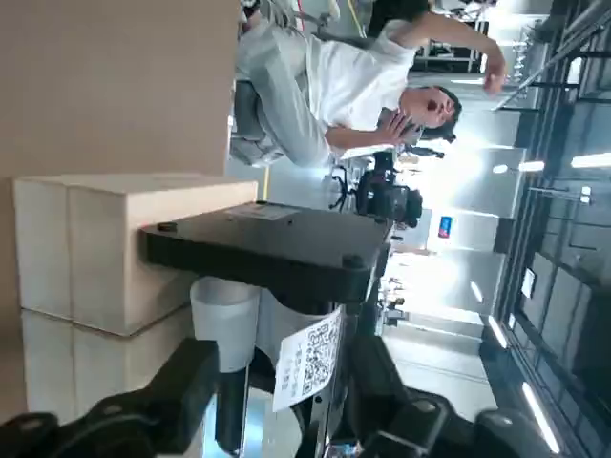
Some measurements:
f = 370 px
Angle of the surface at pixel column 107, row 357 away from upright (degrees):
1
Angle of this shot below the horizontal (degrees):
18
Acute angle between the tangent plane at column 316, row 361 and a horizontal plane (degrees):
22
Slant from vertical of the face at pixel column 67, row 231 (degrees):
1
